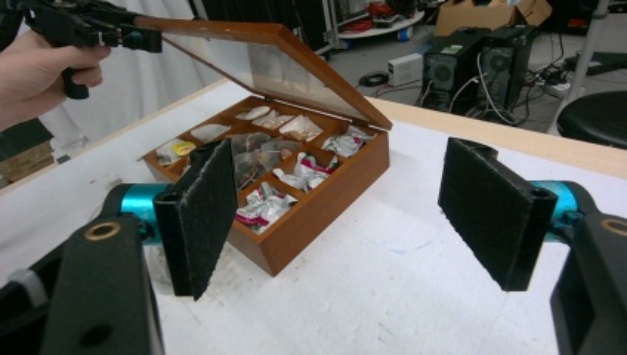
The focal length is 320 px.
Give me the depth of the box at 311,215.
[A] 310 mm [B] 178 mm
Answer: A
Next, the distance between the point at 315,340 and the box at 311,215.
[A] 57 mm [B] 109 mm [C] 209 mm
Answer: B
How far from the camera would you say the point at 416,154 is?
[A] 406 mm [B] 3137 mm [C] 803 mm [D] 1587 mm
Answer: A
